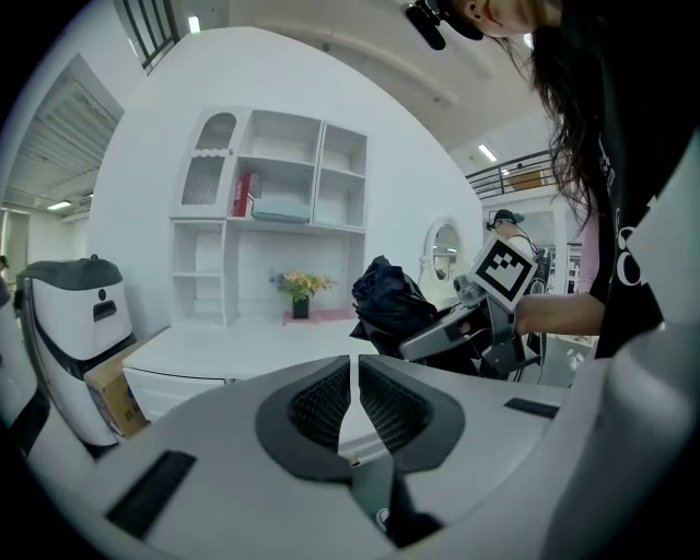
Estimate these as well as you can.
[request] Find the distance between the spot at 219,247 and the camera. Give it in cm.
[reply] Somewhere near 76.8 centimetres.
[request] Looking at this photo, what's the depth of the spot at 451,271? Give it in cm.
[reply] About 153.4 centimetres.
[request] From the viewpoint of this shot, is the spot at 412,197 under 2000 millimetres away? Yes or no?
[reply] Yes
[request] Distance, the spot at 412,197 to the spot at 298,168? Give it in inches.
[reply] 37.2 inches or so.
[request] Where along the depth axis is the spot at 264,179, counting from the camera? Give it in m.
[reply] Its depth is about 0.819 metres.
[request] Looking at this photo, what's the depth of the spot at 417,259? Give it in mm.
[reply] Roughly 1349 millimetres from the viewpoint.
